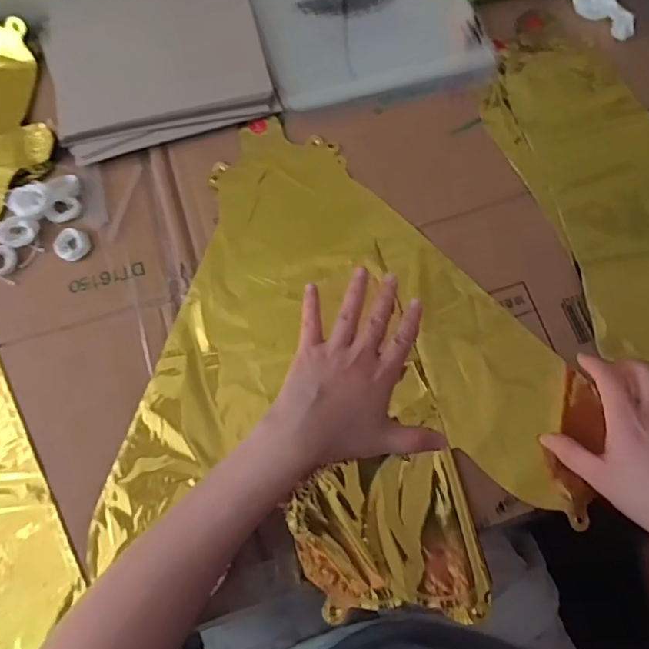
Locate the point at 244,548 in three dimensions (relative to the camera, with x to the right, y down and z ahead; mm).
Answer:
(-58, 165, 394)

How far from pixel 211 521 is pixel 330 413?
10.1cm

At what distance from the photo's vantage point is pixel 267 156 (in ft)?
1.597

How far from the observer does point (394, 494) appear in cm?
39.2

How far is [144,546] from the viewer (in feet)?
1.060

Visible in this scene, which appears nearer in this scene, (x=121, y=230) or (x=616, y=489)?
(x=616, y=489)

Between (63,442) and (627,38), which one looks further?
(627,38)

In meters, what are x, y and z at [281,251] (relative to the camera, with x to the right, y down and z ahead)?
(-0.037, -0.062, 0.455)

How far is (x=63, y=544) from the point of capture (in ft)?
1.307

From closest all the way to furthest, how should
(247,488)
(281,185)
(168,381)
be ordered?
(247,488) → (168,381) → (281,185)

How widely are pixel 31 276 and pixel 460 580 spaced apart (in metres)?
0.423

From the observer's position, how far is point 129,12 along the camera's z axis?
575 mm

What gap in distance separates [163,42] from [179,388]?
40.8 cm

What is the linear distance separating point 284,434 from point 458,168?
0.293m

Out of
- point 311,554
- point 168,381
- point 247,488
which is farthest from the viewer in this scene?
point 168,381

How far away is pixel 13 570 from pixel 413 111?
0.502 metres

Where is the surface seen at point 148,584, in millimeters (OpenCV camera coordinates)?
(-103, 153, 317)

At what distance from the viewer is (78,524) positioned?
40.3 cm

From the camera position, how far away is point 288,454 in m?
0.345

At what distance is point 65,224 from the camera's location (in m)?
0.474

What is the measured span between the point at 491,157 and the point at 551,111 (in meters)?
0.075

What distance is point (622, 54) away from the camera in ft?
1.678

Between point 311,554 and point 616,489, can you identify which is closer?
point 616,489
